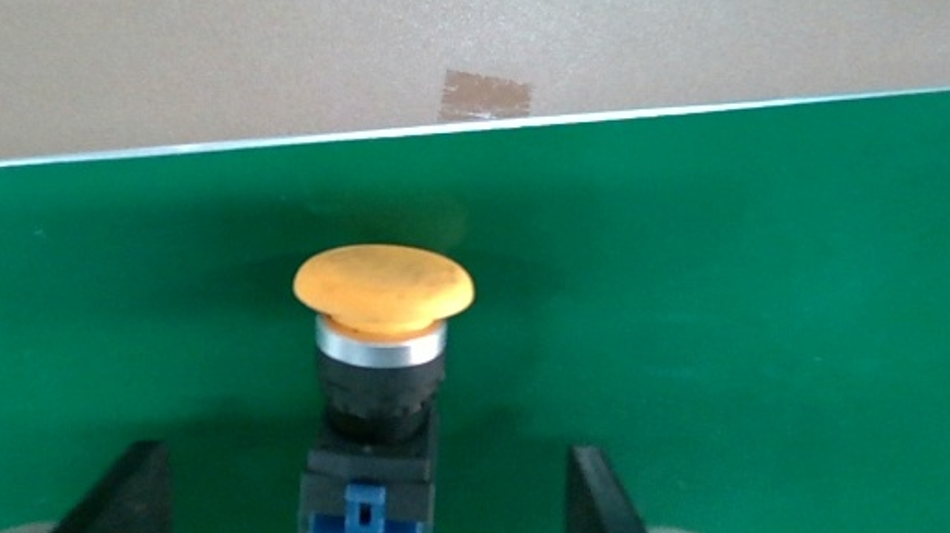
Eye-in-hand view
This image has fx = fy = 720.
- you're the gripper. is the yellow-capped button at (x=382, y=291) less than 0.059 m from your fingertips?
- yes
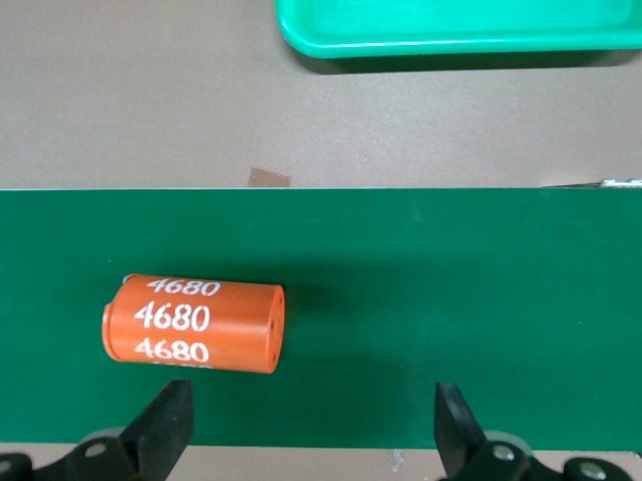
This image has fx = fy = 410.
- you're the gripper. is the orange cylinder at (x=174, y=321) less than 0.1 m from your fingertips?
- yes
